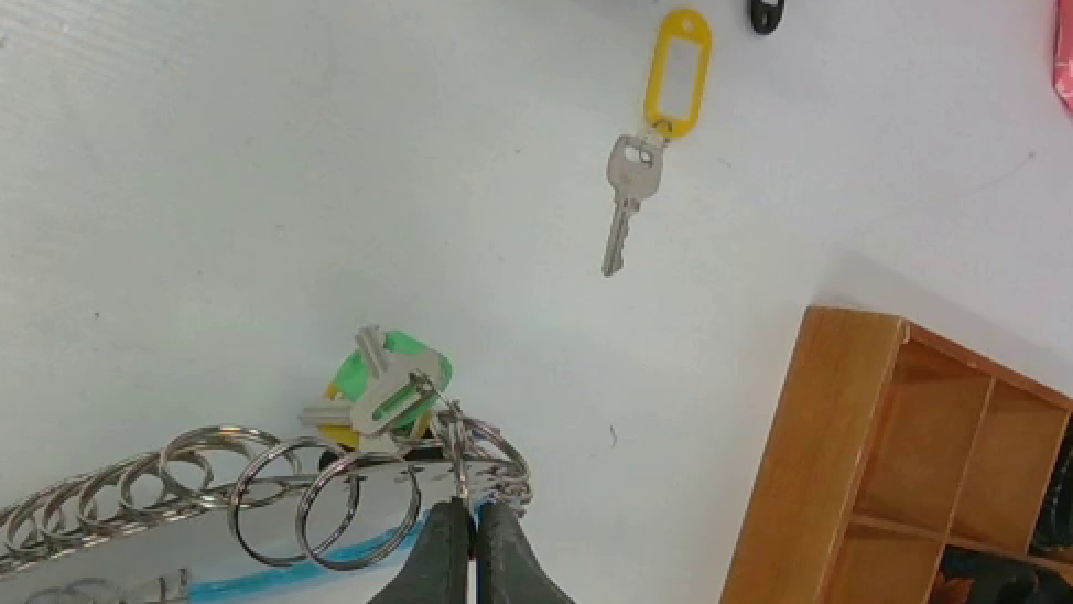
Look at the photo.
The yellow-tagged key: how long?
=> That's around 0.050 m.
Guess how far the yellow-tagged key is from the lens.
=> Roughly 0.329 m.
